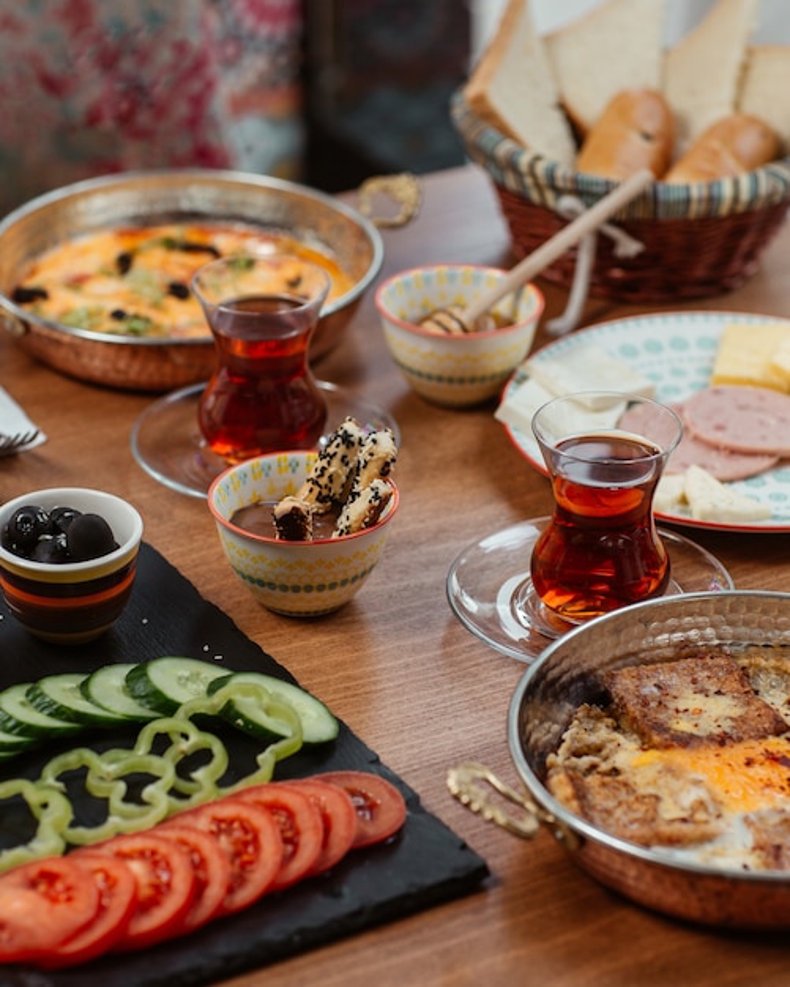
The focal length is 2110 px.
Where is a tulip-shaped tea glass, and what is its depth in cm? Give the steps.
Location: (584, 528)
Edges: (495, 648), (669, 409)
Apparent size = √((669 − 495)² + (648 − 409)²) = 296 px
True size ≈ 12.0 cm
Depth = focal length × true size ÷ apparent size = 2110 × 12.0 ÷ 296 = 85.5 cm
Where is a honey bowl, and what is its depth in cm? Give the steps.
Location: (456, 350)
Edges: (377, 308), (525, 353)
Apparent size = √((525 − 377)² + (353 − 308)²) = 155 px
True size ≈ 7.6 cm
Depth = focal length × true size ÷ apparent size = 2110 × 7.6 ÷ 155 = 103.5 cm
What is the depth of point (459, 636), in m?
0.860
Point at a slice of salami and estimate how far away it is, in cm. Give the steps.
Location: (705, 451)
Edges: (620, 420), (763, 472)
Apparent size = √((763 − 620)² + (472 − 420)²) = 152 px
True size ≈ 6.9 cm
Depth = focal length × true size ÷ apparent size = 2110 × 6.9 ÷ 152 = 95.8 cm
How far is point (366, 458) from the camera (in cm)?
85.5
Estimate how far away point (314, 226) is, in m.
1.172
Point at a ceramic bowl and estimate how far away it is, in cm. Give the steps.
Location: (290, 560)
Edges: (218, 476), (352, 596)
Apparent size = √((352 − 218)² + (596 − 476)²) = 180 px
True size ≈ 7.3 cm
Depth = focal length × true size ÷ apparent size = 2110 × 7.3 ÷ 180 = 85.6 cm
